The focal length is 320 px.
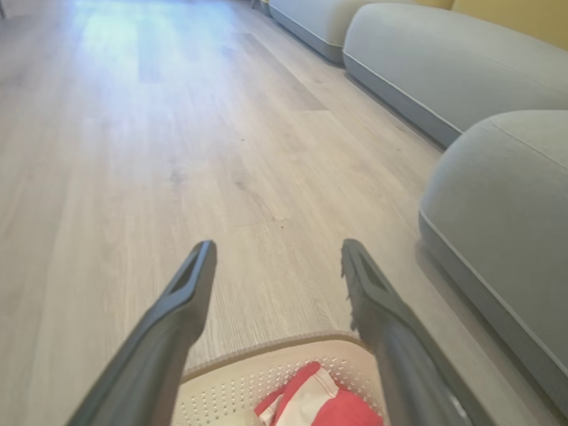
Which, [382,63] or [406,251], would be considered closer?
[406,251]

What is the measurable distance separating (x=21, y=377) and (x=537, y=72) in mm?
1352

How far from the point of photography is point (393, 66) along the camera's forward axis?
132.8 cm

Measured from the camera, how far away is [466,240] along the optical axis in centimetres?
57.9

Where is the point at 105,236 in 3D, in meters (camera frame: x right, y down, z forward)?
(-0.388, 0.052, 0.684)

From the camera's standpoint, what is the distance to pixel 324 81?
5.276 feet

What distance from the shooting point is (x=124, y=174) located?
2.802ft

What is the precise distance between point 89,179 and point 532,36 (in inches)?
71.18

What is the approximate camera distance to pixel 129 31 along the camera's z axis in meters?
1.86

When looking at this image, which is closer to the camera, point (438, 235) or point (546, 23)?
point (438, 235)

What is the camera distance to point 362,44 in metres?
1.51

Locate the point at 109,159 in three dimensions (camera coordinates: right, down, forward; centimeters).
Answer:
(-49.6, -15.2, 89.5)

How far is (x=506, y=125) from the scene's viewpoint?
0.53 metres

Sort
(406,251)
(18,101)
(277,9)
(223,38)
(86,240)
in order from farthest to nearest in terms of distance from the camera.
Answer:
(277,9)
(223,38)
(18,101)
(406,251)
(86,240)

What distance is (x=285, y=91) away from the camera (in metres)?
1.44

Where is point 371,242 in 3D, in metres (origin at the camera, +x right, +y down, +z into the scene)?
(0.211, 0.073, 0.768)

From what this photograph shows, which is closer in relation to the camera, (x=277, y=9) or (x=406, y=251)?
(x=406, y=251)

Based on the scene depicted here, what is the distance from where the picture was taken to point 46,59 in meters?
1.41

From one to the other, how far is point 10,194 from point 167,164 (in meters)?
0.37

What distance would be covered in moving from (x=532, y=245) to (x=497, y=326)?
0.589ft

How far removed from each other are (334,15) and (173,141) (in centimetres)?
126.6

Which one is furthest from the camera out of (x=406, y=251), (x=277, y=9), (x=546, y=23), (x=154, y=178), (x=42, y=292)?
(x=277, y=9)

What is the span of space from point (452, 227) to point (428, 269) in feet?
0.50
